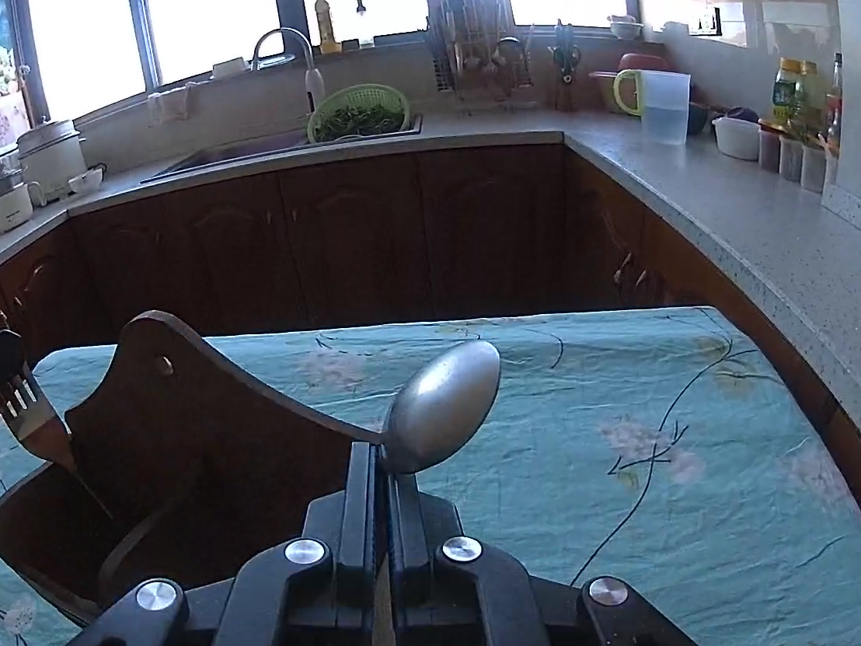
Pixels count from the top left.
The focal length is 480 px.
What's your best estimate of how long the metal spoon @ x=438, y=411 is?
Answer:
about 3.9 centimeters
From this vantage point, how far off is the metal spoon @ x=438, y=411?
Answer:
about 10.6 centimeters
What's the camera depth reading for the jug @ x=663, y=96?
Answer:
about 77.4 centimeters
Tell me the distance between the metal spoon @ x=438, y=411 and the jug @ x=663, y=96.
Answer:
about 102.8 centimeters
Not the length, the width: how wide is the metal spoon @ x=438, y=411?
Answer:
about 2.0 centimeters
